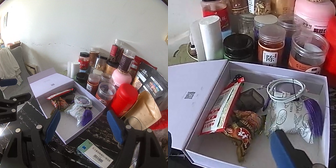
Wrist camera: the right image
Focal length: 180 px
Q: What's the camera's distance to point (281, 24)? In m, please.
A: 0.404 m
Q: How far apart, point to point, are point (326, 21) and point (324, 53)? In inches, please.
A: 3.7 in
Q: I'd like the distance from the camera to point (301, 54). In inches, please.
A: 14.6 in
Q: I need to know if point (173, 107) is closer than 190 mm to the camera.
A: no
